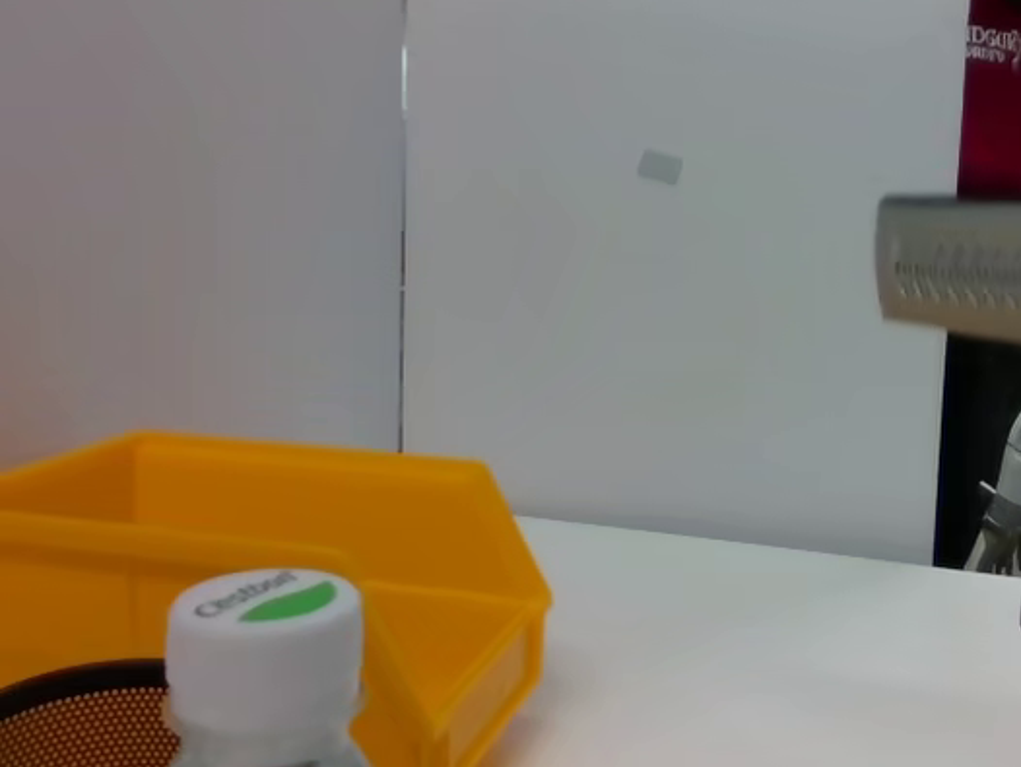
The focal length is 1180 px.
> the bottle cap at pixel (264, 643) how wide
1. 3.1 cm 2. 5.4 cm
1. 3.1 cm
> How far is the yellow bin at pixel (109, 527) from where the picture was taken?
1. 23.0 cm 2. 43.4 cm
2. 43.4 cm
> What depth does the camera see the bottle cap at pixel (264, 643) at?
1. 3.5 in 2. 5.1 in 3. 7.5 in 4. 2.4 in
3. 7.5 in
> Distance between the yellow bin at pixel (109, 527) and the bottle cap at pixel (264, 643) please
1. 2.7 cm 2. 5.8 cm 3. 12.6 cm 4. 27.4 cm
4. 27.4 cm
